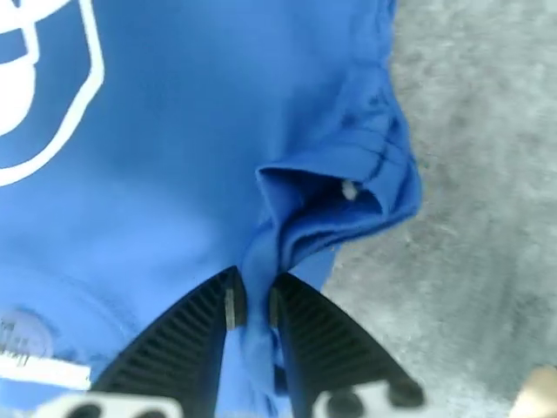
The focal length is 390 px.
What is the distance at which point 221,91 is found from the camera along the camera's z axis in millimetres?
127

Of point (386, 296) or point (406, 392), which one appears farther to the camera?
point (386, 296)

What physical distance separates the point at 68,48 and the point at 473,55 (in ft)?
0.429

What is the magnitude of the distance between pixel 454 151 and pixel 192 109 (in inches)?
3.69

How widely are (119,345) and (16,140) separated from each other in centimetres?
8.2

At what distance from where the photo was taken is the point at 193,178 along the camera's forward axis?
136mm

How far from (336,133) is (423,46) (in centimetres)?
4.1

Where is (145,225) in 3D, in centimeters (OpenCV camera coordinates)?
(-4.7, 0.6, 14.0)

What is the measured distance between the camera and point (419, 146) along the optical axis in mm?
142

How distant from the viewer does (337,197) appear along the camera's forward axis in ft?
0.437

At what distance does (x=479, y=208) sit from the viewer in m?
0.150

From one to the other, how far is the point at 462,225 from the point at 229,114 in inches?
3.85

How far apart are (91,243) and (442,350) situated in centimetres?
15.1

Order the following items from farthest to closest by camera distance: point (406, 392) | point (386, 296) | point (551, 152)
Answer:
point (386, 296), point (551, 152), point (406, 392)

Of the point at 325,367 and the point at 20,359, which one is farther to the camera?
the point at 20,359

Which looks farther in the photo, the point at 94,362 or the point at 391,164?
the point at 94,362

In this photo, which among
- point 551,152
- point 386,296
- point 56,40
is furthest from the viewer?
point 386,296

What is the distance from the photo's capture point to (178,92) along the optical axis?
0.417 ft

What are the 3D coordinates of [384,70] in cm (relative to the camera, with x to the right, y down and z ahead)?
(3.3, -4.3, 12.3)

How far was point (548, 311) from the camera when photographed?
164 millimetres

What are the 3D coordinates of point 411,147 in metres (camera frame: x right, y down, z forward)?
(0.049, -0.023, 0.143)

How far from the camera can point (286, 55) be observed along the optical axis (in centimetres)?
12.3

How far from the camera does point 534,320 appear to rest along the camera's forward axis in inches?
6.53
